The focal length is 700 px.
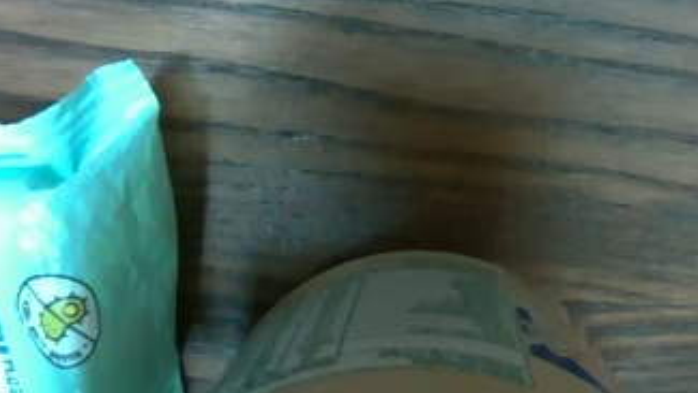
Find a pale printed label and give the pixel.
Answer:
(396, 327)

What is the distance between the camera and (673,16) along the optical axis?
0.10 metres

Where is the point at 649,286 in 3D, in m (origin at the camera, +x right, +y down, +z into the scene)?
(0.051, 0.015, 0.112)

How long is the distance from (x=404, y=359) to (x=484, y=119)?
5.0 centimetres

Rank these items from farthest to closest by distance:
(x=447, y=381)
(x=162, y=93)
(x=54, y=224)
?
1. (x=162, y=93)
2. (x=54, y=224)
3. (x=447, y=381)

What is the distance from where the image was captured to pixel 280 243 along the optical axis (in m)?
0.12

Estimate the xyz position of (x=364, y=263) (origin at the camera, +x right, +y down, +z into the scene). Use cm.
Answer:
(0.3, 1.1, 11.4)

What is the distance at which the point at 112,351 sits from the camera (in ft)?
0.33

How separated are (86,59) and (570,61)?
0.249ft

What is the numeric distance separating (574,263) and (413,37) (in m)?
0.04

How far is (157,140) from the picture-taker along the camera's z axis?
0.10 m

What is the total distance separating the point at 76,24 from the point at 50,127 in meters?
0.03

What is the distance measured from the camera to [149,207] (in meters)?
0.10

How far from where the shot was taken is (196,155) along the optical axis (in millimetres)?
117

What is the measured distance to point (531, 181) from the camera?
112 mm

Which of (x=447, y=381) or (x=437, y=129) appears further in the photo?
(x=437, y=129)

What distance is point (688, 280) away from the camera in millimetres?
111

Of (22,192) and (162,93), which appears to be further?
(162,93)
